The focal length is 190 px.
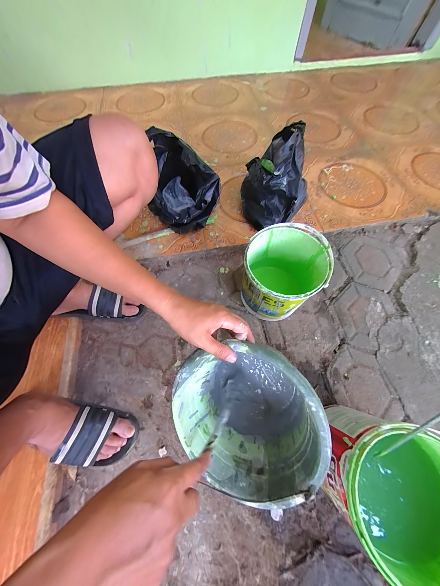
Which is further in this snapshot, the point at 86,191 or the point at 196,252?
the point at 196,252

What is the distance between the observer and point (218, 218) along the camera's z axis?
653mm

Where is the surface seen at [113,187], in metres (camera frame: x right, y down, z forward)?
(-0.178, -0.176, 0.311)

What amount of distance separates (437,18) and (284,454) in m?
2.21

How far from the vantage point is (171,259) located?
61.8 centimetres

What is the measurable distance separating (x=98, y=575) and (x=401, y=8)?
2288 millimetres

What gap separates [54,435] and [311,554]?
20.99 inches

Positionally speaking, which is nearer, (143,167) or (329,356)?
(143,167)

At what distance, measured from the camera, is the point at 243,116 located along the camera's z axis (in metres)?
0.90

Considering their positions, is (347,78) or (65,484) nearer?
(65,484)

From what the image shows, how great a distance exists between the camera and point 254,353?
0.28 meters

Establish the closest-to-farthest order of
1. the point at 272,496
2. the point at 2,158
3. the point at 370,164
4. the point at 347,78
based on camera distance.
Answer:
the point at 2,158 < the point at 272,496 < the point at 370,164 < the point at 347,78

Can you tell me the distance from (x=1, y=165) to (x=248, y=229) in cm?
55.9

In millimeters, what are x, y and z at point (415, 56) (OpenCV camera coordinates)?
(1093, -1323, 1042)

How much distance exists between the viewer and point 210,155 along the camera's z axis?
80.7 cm

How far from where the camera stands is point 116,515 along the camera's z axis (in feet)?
0.53

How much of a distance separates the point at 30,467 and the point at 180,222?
651 millimetres

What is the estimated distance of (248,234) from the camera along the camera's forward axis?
2.059ft

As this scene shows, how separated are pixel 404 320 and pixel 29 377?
100.1 cm

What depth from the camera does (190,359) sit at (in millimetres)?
322

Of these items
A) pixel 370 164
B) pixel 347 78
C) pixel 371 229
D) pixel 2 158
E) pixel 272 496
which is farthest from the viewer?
pixel 347 78

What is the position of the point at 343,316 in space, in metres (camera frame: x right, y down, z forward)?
(0.353, 0.068, 0.535)

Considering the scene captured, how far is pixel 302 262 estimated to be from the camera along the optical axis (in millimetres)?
490
